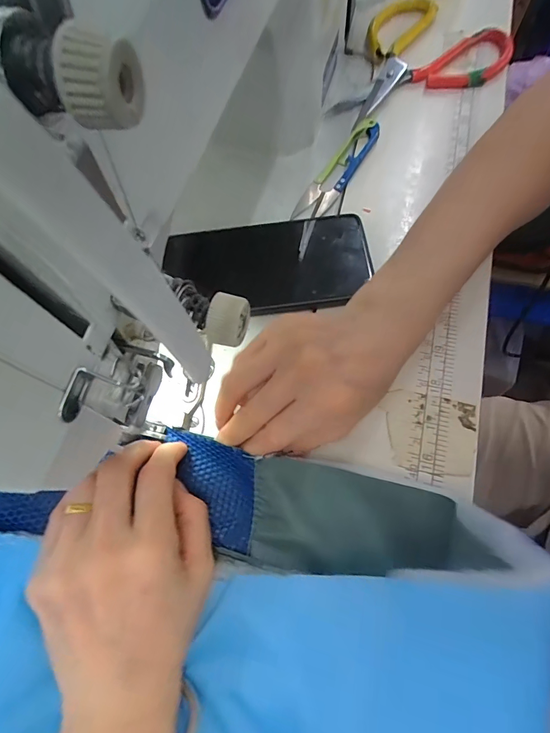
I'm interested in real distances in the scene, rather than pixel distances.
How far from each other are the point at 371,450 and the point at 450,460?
50 millimetres

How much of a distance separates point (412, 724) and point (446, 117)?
1.418 ft

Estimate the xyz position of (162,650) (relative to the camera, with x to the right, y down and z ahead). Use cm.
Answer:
(-5.3, 13.4, 17.9)

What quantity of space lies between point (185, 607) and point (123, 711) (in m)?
0.046

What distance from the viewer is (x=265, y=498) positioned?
22.6cm

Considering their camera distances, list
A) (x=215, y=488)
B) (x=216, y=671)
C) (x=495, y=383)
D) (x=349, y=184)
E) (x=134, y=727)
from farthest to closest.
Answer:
(x=495, y=383)
(x=349, y=184)
(x=215, y=488)
(x=216, y=671)
(x=134, y=727)

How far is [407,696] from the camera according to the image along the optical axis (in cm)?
16.7

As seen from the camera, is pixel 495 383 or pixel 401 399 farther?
pixel 495 383

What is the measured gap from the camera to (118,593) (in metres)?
0.173

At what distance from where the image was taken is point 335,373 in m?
0.203

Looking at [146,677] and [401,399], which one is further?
[401,399]

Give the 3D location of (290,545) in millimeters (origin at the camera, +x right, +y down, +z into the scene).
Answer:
(9, 103, 218)

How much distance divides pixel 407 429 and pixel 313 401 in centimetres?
8.9

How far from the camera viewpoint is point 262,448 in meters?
0.222

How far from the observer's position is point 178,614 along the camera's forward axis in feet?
0.607

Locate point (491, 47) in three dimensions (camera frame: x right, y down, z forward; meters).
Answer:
(0.217, -0.320, 0.380)

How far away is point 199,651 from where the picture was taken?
0.666 ft

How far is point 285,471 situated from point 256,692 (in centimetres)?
10.7

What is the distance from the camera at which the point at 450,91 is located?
1.167ft

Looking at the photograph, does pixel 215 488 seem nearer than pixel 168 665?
No

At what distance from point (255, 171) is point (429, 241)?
17.5cm

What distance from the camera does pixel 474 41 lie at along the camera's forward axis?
0.373 metres

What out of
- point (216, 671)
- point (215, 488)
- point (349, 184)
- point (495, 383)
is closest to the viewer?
point (216, 671)
